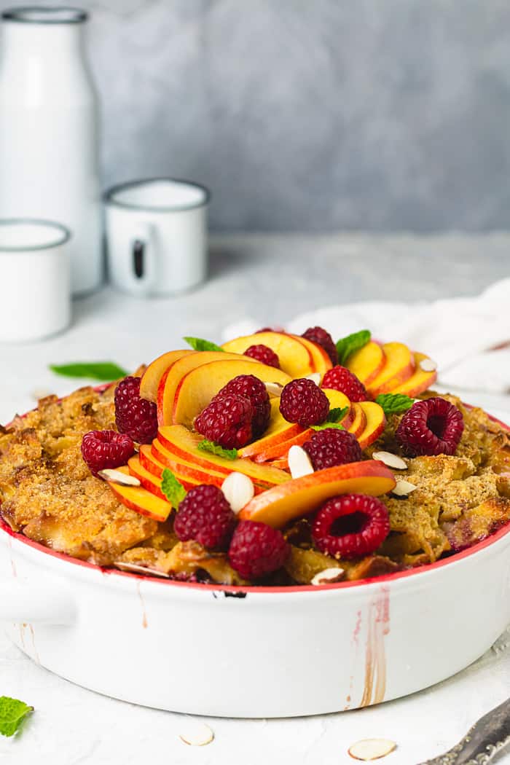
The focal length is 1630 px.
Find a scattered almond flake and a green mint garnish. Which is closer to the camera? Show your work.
Scattered almond flake: pixel (139, 569), depth ≈ 49.9 cm
Green mint garnish: pixel (91, 370), depth ≈ 82.5 cm
Compare the depths: 49.9 < 82.5
Closer to the camera: scattered almond flake
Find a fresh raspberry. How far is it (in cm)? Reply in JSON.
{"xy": [351, 525], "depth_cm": 51.4}
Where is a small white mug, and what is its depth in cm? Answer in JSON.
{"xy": [157, 234], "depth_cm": 94.7}
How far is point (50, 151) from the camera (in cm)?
91.5
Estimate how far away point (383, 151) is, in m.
1.102
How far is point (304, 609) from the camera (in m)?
0.489
